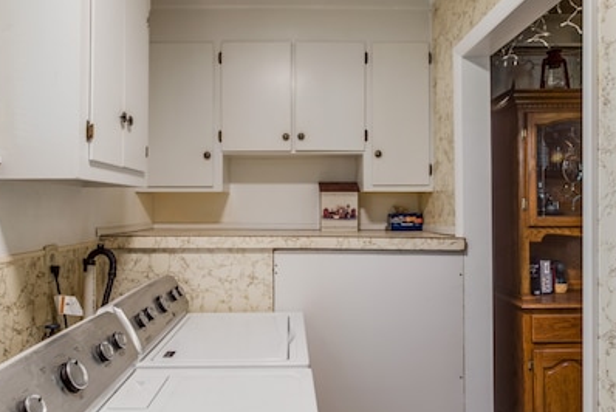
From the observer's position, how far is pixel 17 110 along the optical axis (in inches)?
50.0

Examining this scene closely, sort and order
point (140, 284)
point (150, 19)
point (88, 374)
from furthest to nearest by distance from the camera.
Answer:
point (150, 19)
point (140, 284)
point (88, 374)

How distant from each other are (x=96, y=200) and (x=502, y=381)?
8.11 ft

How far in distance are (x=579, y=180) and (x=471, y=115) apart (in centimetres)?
106

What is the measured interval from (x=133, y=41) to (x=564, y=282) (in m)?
2.63

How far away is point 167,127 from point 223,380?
1595 mm

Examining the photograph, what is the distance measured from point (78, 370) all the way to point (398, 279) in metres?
1.45

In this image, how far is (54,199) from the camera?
1640 mm

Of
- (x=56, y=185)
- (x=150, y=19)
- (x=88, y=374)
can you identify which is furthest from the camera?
(x=150, y=19)

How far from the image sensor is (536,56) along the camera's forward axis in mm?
2969

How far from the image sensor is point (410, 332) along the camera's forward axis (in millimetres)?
2206

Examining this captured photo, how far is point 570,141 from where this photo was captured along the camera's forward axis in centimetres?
281

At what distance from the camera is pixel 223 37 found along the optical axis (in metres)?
2.53

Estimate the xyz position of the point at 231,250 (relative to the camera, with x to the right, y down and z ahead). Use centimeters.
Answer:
(-34, 20, 217)

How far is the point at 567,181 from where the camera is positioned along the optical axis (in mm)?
2809

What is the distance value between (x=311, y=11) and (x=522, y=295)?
193 cm

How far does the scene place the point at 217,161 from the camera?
255 centimetres

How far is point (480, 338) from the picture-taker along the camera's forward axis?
222 cm

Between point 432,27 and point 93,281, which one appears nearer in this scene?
point 93,281

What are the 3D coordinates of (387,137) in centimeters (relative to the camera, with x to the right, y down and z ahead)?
(42, -36, 256)

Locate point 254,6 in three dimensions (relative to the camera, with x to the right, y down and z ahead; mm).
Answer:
(-281, -1041, 2535)

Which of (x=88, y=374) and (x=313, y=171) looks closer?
(x=88, y=374)

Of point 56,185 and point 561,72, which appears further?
point 561,72
